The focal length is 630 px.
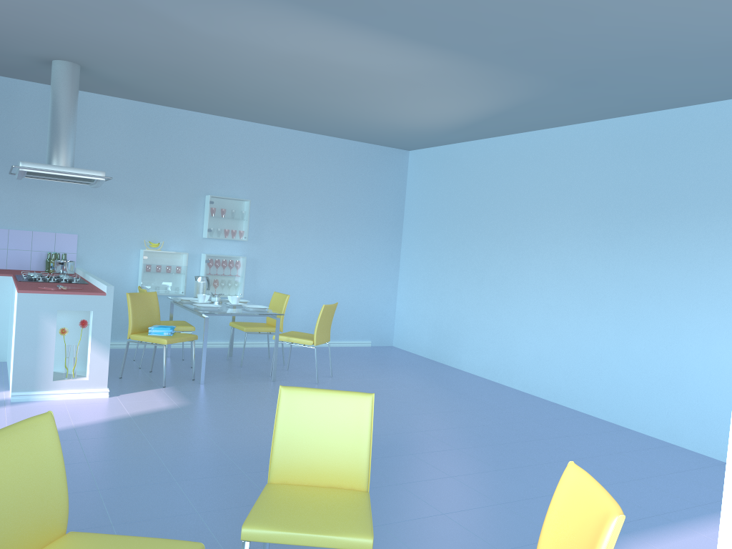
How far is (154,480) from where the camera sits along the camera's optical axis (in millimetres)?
3100

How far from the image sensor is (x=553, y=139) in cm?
596

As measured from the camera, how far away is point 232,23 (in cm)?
383

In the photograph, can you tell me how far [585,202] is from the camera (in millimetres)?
5500

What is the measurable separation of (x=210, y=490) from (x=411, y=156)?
18.7 ft

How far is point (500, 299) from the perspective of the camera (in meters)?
6.33

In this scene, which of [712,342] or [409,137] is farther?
[409,137]

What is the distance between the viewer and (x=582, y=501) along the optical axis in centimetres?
153

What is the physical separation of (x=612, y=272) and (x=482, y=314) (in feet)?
5.57

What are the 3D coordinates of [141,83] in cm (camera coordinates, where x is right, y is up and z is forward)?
(-197, 168, 557)

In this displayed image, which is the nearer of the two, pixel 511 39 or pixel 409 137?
pixel 511 39

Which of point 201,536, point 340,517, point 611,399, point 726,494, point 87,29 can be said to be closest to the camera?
point 726,494

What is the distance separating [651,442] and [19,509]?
421 cm

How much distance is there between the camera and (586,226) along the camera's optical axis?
17.8 ft

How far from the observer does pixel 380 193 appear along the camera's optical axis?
788cm

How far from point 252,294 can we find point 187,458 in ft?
12.4

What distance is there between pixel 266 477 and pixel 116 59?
3424mm

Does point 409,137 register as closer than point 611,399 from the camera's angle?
No

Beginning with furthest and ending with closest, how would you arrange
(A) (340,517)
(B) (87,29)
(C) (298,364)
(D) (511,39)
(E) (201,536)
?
(C) (298,364), (B) (87,29), (D) (511,39), (E) (201,536), (A) (340,517)

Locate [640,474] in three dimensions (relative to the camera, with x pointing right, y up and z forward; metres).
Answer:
(1.65, -1.20, 3.82)

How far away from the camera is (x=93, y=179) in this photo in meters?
4.92

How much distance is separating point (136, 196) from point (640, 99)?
15.5ft

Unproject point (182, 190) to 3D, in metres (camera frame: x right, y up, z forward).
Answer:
(-1.92, 0.88, 6.65)
